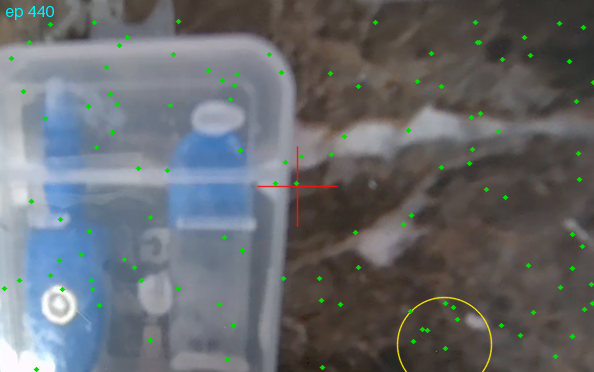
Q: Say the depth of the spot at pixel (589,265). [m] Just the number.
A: 0.088
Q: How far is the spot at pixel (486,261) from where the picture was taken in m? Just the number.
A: 0.086
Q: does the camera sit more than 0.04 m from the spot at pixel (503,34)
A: Yep.
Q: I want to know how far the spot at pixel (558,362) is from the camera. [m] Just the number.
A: 0.090
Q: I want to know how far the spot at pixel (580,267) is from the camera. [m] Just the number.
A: 0.088
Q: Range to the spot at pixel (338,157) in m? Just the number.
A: 0.082
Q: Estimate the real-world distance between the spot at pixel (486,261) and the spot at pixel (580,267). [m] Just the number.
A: 0.012
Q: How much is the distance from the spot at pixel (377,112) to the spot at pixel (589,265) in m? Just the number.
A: 0.037
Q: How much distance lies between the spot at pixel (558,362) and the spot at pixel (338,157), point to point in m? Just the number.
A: 0.045
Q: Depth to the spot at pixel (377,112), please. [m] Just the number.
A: 0.082
